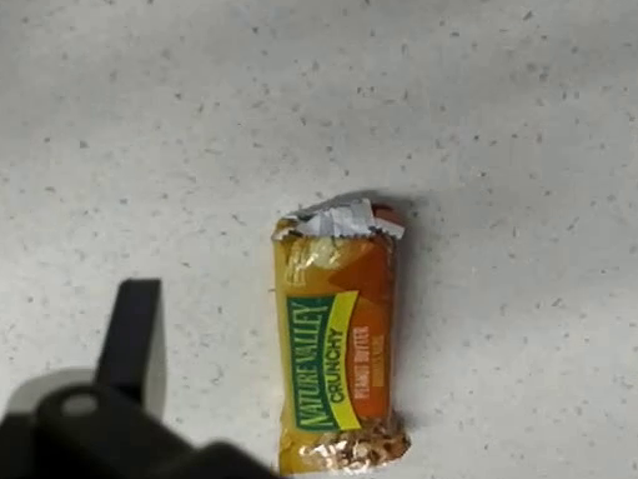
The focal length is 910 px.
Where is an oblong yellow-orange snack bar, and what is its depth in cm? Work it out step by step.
Pixel: (343, 437)
Edge pixels: (279, 337), (390, 334)
Size in pixels = √((390 − 279)² + (337 − 334)²) = 111 px
Actual size ≈ 3.9 cm
Depth = focal length × actual size / size in pixels = 910 × 3.9 / 111 = 32.0 cm
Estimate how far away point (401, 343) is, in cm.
36.1
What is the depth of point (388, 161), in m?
0.312
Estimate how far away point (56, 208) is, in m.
0.313
